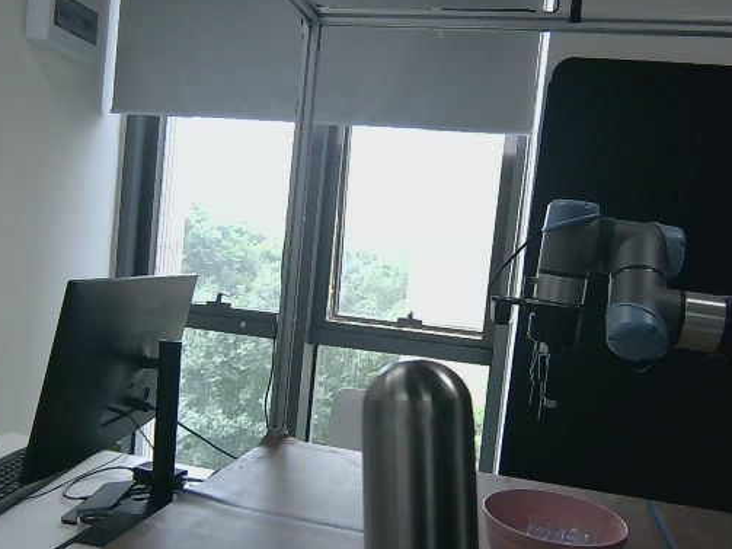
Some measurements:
Depth reading at the spot at pixel <115, 398>? Report lengths in m. Number only. Answer: 1.22
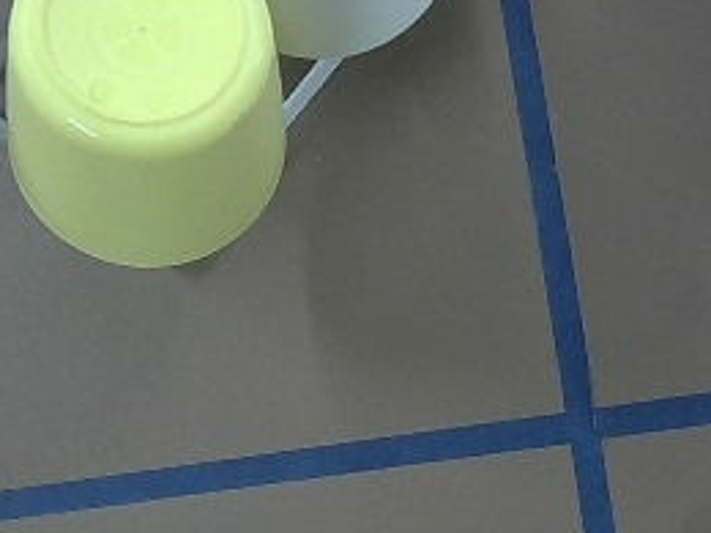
Depth reading at the spot at pixel <540, 113>? Report lengths in m. Number only. Answer: 0.42
